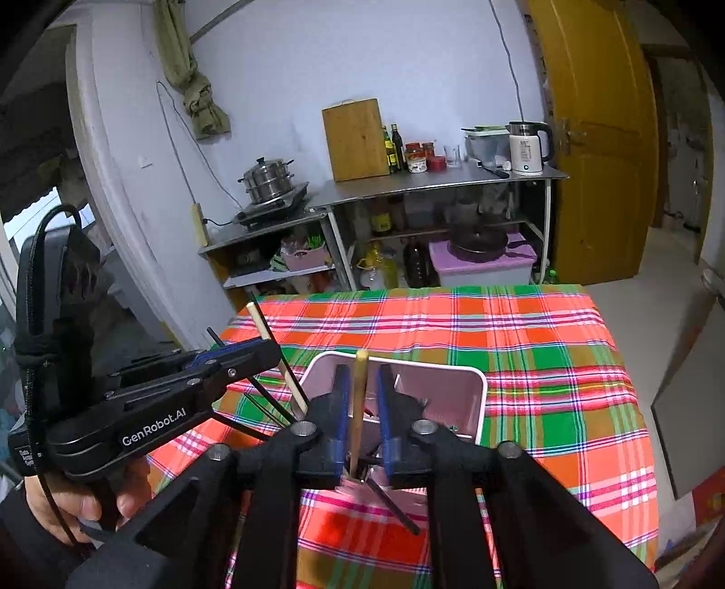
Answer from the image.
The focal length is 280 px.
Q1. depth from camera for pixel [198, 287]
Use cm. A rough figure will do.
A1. 132cm

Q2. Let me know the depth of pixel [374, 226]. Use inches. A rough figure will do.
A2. 60in

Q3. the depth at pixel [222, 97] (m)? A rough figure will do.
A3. 1.19m

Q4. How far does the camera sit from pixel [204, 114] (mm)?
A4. 1167mm

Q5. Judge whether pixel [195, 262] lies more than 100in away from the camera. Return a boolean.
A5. False

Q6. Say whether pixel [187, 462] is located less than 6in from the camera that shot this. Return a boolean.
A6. False

